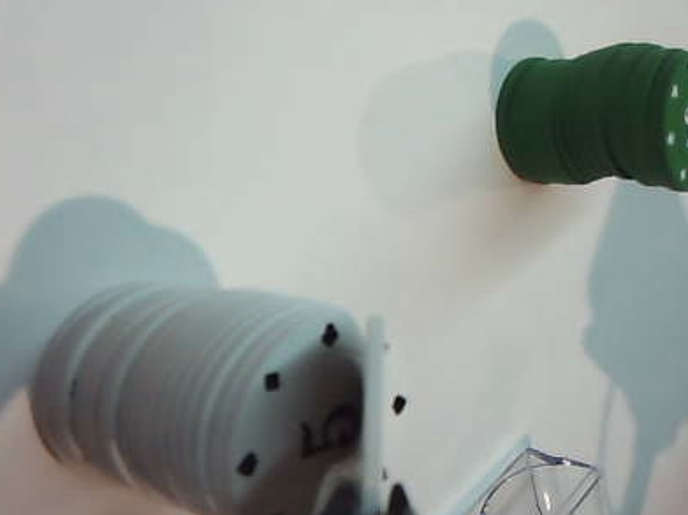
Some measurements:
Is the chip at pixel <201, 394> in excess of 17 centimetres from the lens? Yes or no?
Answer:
no
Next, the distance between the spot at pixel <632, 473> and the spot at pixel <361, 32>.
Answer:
22.5 centimetres
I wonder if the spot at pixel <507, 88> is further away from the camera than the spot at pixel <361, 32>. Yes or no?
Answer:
yes
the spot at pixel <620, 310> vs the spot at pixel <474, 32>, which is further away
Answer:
the spot at pixel <620, 310>
